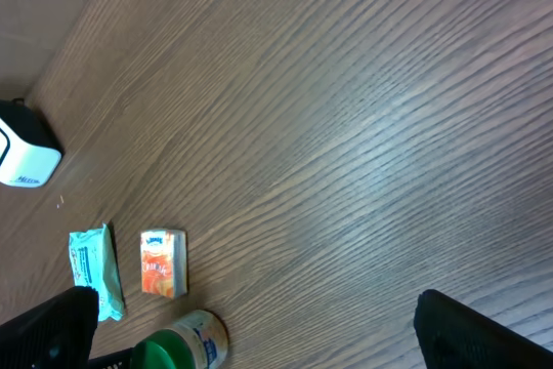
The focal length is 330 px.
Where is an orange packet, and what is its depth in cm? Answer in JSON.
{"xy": [162, 241], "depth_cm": 38.2}
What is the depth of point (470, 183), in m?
0.257
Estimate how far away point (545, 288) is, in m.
0.237
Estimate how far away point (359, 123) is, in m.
0.296
